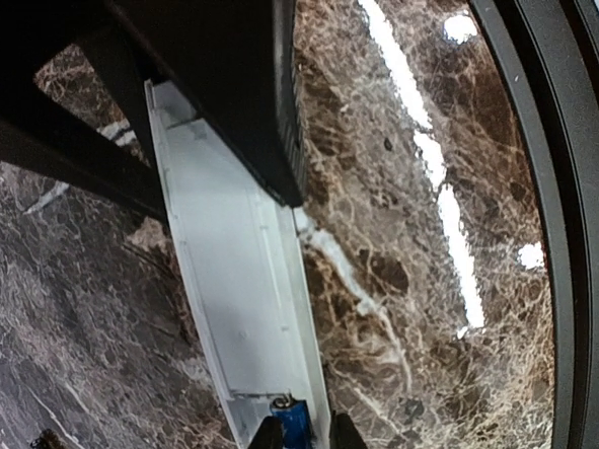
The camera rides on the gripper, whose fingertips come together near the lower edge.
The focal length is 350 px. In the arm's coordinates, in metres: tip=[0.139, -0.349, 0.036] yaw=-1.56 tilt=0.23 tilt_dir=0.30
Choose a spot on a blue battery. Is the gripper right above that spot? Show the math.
Blue battery: at (291, 410)
Going straight down, the gripper lands at: (311, 385)
Error right in the image: about -0.004 m
Error up in the image: about 0.009 m (measured parallel to the ground, though from here the point appears below the landing spot)
Image right, in the arm's axes = (cos(yaw), sin(yaw)) = (cos(-1.56), sin(-1.56)) = (0.011, -1.000)
Image up, in the arm's axes = (-sin(yaw), cos(yaw)) = (1.000, 0.011)
Move = error right * image right + error up * image up = -0.004 * (0.011, -1.000) + 0.009 * (1.000, 0.011) = (0.009, 0.004) m
Target = tip + move = (0.139, -0.349) + (0.009, 0.004) = (0.148, -0.345) m
Length of the move = sqrt(0.009^2 + 0.004^2) = 0.010 m
Lined up (within 0.02 m)? 0.010 < 0.02, so yes
